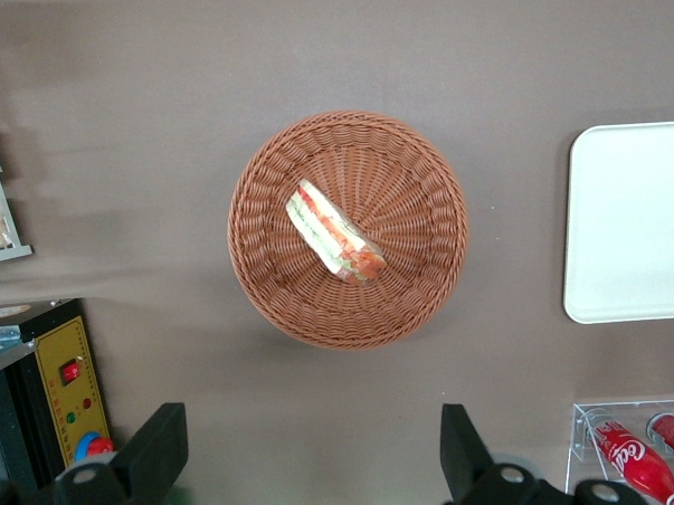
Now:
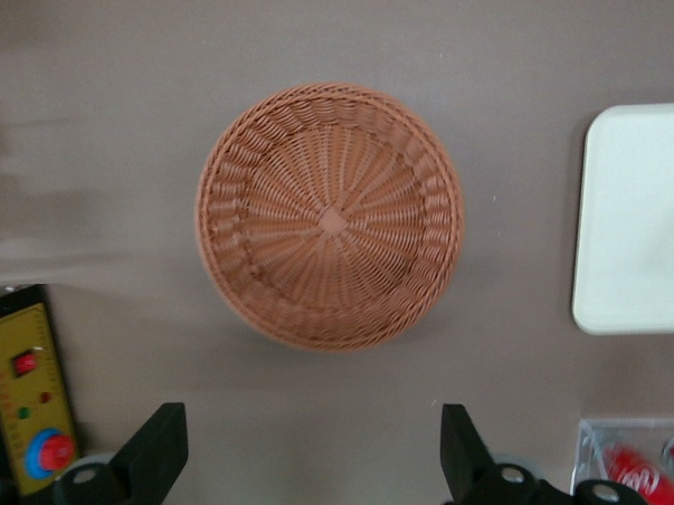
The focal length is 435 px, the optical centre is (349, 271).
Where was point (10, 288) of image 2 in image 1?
[53, 303]
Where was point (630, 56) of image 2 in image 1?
[606, 81]
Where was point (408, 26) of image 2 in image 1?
[413, 58]
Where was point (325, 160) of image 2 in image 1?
[342, 178]
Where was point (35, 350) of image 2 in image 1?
[77, 359]
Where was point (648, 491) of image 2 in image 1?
[634, 461]
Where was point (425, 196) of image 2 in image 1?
[432, 207]
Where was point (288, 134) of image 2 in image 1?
[309, 156]
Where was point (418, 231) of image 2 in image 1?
[426, 239]
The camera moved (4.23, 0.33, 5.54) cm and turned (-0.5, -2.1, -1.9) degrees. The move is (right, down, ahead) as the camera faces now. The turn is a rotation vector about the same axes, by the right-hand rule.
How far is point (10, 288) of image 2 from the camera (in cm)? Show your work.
Match in image 1: (53, 303)
Lens distortion: small
With the camera's turn undone = (53, 303) rotated by (0.5, 2.1, 1.9) degrees = (75, 289)
Disparity in x = 75 - 10 = 65 px
Pixels from centre = 75 - 349 = -274 px
Depth = (focal length * move right - pixels from centre * move ahead) / disparity = (435 * 4.23 - (-274) * 5.54) / 65 = (1840.05 - (-1517.96)) / 65 = 3358.01 / 65 = 51.7 cm
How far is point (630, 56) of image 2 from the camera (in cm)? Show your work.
Match in image 1: (606, 81)
Lens distortion: small
With the camera's turn undone = (606, 81) rotated by (0.5, 2.1, 1.9) degrees = (636, 81)
Disparity in y = 81 - 56 = 25 px
Pixels from centre = 81 - 271 = -190 px
Depth = (focal length * move down - pixels from centre * move ahead) / disparity = (435 * 0.33 - (-190) * 5.54) / 25 = (143.55 - (-1052.6)) / 25 = 1196.15 / 25 = 47.8 cm
